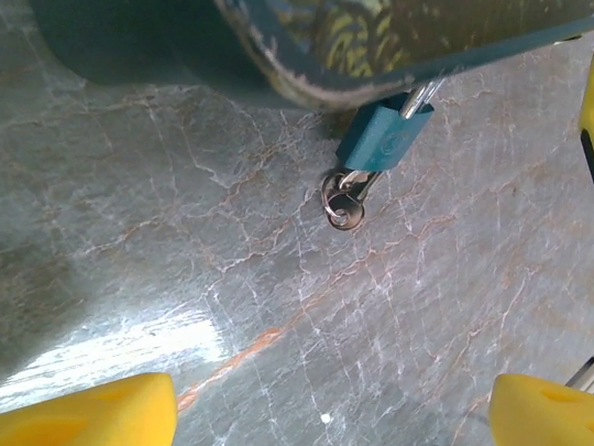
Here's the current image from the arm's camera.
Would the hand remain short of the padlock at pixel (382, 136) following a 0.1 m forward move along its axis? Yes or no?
no
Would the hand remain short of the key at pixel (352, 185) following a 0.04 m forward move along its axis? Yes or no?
yes
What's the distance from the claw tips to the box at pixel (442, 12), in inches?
3 in
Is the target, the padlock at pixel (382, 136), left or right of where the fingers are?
right
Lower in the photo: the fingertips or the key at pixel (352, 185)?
the fingertips
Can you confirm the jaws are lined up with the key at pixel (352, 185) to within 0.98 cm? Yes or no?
no
